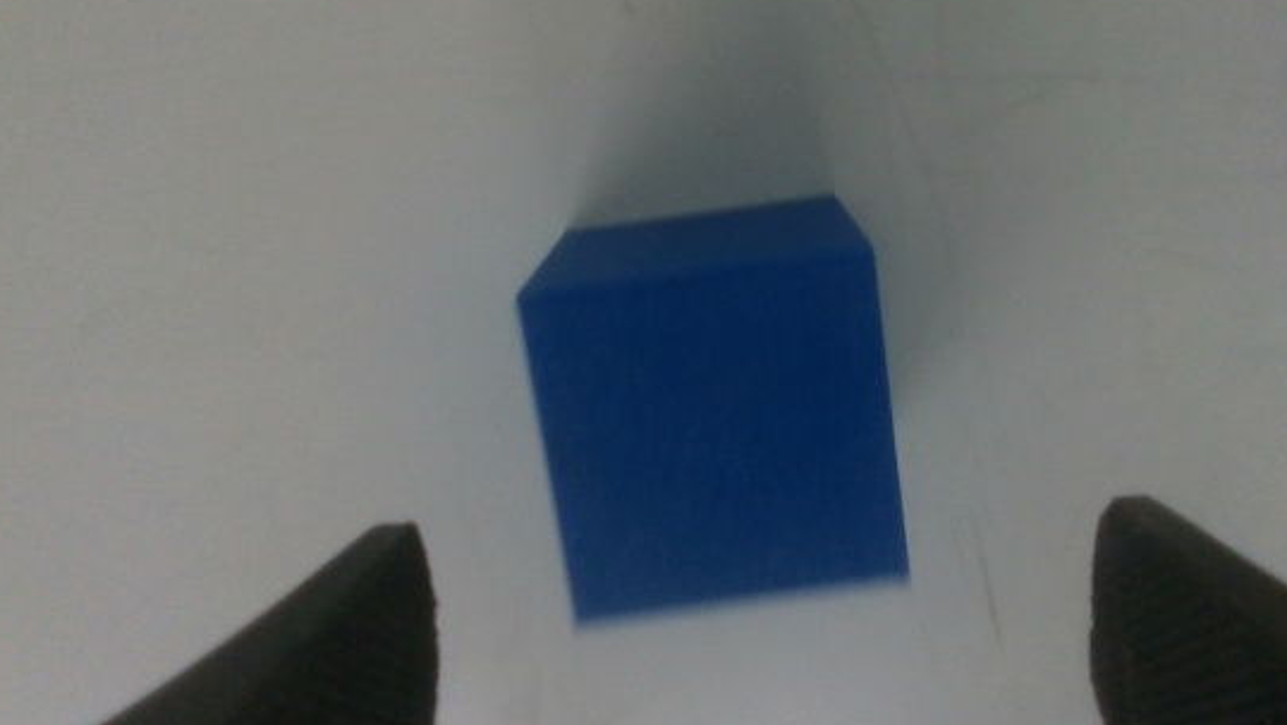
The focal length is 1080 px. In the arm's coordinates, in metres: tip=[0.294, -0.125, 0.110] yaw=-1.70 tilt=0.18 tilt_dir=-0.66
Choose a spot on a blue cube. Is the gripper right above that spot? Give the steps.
Blue cube: pixel (718, 415)
Going straight down, the gripper lands at: (748, 504)
Gap right in the image ≈ -0.004 m
Gap up in the image ≈ 0.013 m
Image right, in the arm's axes = (cos(yaw), sin(yaw)) = (cos(-1.70), sin(-1.70)) = (-0.129, -0.992)
Image up, in the arm's axes = (-sin(yaw), cos(yaw)) = (0.992, -0.129)
Move = gap right × image right + gap up × image up = -0.004 × (-0.129, -0.992) + 0.013 × (0.992, -0.129) = (0.013, 0.002) m
Target = tip + move = (0.294, -0.125) + (0.013, 0.002) = (0.307, -0.123) m
Length of the move = √(0.013² + 0.002²) = 0.013 m
Lined up (within 0.02 m)? 0.013 < 0.02, so yes
